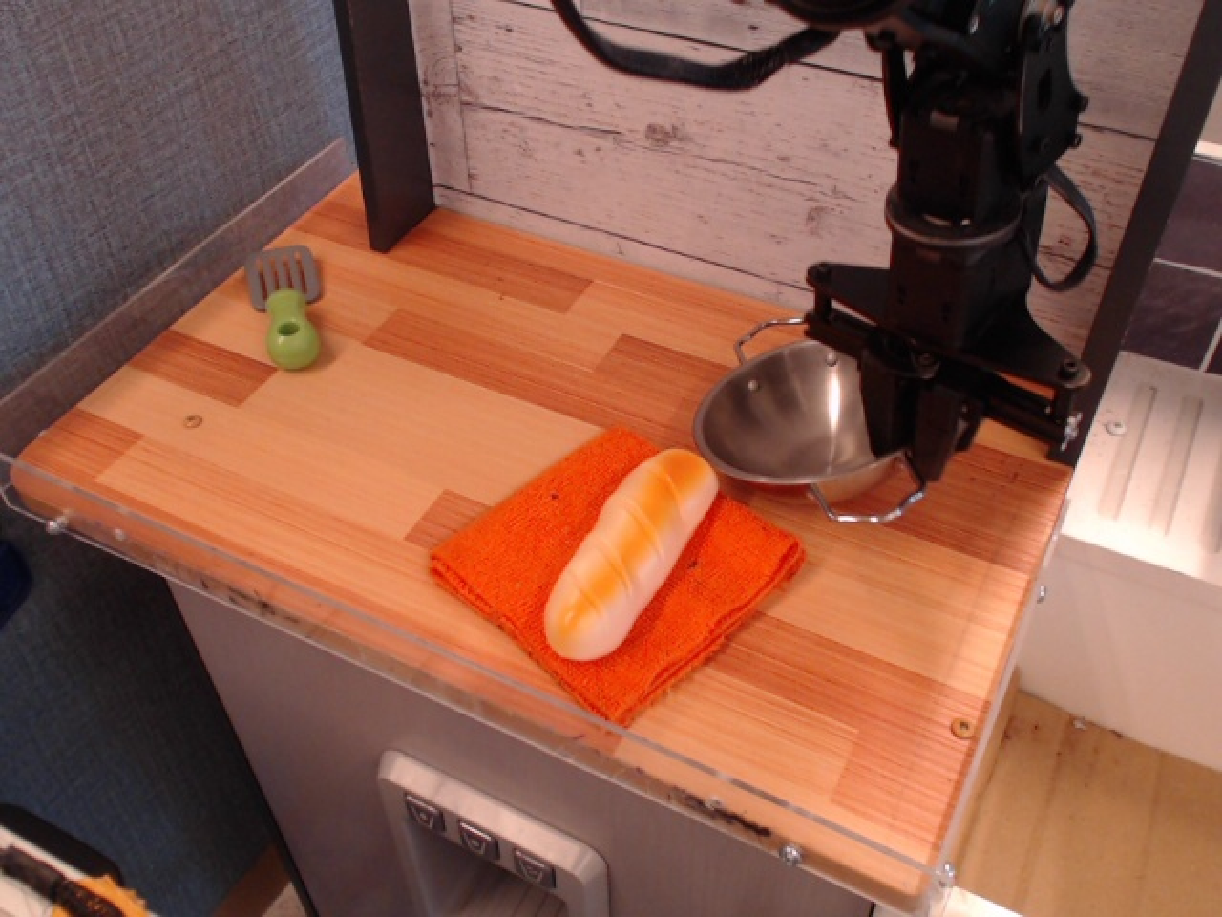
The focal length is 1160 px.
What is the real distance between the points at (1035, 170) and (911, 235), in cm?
3.9
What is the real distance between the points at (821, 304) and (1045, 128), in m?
0.111
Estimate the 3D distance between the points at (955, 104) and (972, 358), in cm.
8.3
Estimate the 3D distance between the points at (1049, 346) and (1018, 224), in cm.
4.0
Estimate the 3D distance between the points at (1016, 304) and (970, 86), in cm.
8.2
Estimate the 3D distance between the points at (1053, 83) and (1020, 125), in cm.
1.6
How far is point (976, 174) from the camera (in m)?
0.330
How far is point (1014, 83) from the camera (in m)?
0.335
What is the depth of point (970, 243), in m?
0.342
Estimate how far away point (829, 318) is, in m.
0.421
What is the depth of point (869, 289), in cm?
40.1
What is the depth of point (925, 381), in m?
0.403
